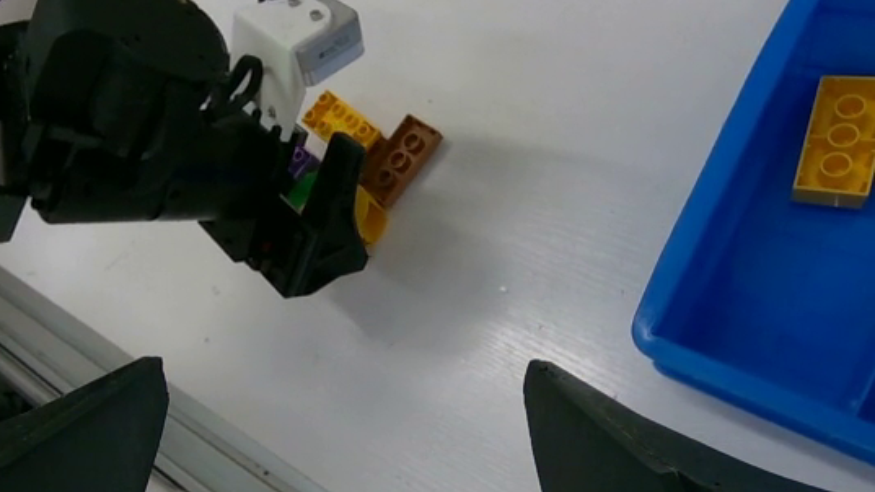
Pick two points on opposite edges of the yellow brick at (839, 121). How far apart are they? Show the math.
Physical span ≈ 6.8 cm
Edge pixels: (831, 206), (844, 76)
Span in pixels = √((844 - 831)² + (206 - 76)²) = 131 px
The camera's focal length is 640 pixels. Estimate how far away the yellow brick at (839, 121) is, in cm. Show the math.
Distance = focal length · physical span / span in pixels = 640 · 6.8 / 131 = 33.2 cm
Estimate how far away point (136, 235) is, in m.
0.576
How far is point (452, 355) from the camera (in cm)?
41.1
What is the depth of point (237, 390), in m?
0.482
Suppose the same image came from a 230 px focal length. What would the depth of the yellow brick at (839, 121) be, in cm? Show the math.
Distance = focal length · physical span / span in pixels = 230 · 6.8 / 131 = 11.9 cm
